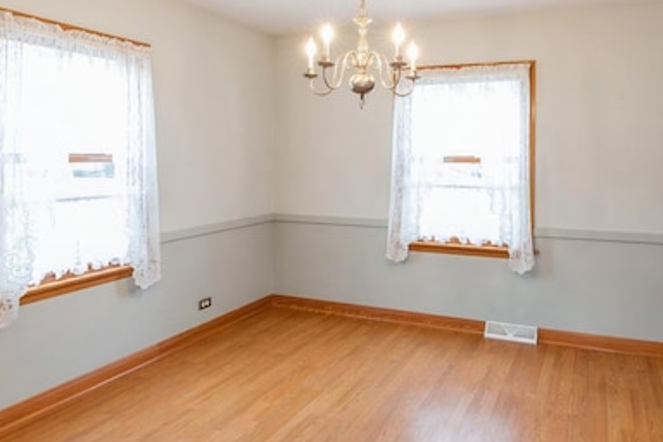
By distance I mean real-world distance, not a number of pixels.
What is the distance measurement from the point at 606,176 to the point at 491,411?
1.92 metres

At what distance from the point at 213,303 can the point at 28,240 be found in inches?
65.6

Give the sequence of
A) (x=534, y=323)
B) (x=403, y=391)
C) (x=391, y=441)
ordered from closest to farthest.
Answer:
1. (x=391, y=441)
2. (x=403, y=391)
3. (x=534, y=323)

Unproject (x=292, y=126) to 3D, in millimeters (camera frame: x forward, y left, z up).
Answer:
(4811, 342, 923)

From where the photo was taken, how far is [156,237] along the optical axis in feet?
12.2

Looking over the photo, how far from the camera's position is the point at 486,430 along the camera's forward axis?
266 cm

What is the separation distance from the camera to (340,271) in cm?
470

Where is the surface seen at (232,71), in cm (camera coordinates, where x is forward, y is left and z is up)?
(435, 83, 131)

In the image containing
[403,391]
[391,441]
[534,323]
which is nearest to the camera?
[391,441]

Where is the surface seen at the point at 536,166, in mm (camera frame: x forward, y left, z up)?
(3681, -1635, 430)

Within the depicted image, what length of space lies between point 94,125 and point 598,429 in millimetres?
3424

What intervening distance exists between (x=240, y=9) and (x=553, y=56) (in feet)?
8.23

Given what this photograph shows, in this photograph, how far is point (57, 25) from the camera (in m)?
3.06

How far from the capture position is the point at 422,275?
14.0 ft

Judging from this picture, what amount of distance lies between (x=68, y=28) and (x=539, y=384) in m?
3.62

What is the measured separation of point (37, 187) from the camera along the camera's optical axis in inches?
119

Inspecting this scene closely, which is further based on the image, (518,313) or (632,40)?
(518,313)

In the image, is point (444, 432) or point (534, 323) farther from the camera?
point (534, 323)

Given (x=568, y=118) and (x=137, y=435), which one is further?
(x=568, y=118)

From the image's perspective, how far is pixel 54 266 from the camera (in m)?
3.22

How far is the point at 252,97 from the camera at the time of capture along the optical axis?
459 cm

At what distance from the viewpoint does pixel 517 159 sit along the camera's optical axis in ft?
12.0

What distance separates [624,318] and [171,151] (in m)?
3.62
